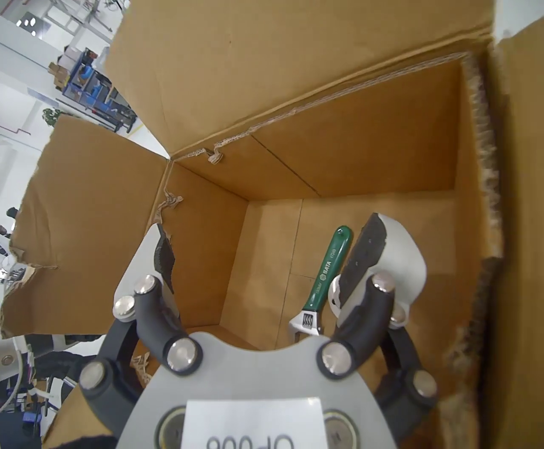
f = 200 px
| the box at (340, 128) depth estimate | 5.8 inches |
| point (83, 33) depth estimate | 150.0 inches |
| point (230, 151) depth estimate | 8.2 inches |
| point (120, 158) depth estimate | 9.3 inches |
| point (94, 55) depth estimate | 164.8 inches |
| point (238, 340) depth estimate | 11.6 inches |
